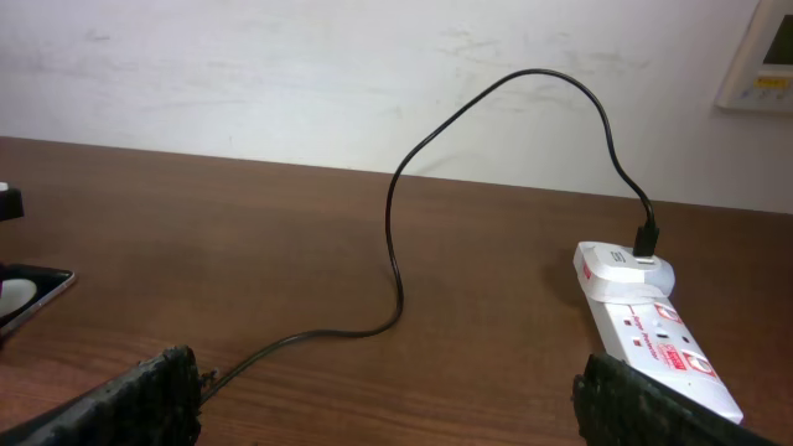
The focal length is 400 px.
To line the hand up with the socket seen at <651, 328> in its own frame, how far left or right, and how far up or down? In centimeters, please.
20.4 to the right and 13.8 down
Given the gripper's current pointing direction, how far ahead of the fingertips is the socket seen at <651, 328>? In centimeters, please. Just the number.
18.3
